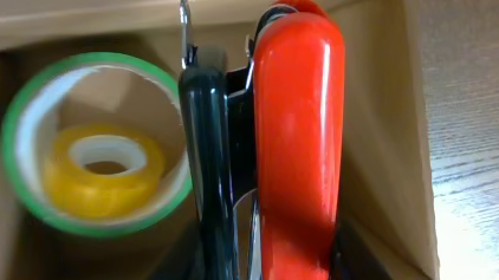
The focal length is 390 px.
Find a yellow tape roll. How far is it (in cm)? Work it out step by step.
Location: (98, 197)
Opposite edges: (48, 160), (156, 184)
Apparent size = sqrt((156 - 48)**2 + (184 - 160)**2) = 111 px
Physical size ~ 5.2 cm
Depth = focal length * physical size / apparent size = 390 * 5.2 / 111 = 18.3 cm
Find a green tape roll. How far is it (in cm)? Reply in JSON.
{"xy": [56, 79], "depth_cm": 17.5}
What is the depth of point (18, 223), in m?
0.191
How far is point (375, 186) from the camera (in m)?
0.205
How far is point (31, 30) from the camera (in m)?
0.152
